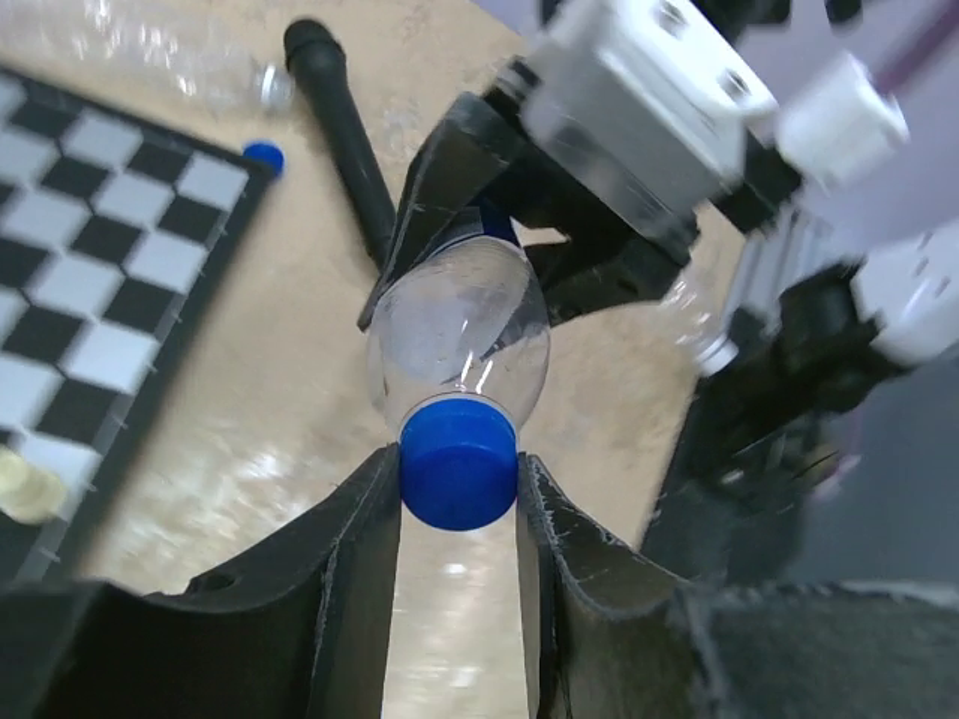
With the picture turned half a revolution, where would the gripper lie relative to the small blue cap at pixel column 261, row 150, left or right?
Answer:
Left.
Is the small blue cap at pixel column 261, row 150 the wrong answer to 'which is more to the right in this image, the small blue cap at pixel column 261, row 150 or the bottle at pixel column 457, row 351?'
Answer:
Yes.
